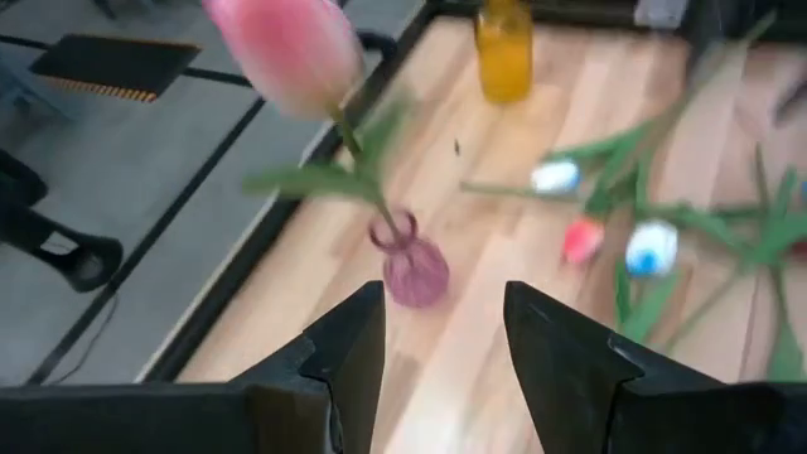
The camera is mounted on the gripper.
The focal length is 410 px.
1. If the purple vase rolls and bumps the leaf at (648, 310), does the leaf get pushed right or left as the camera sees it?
right
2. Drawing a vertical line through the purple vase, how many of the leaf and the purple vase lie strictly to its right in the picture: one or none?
one
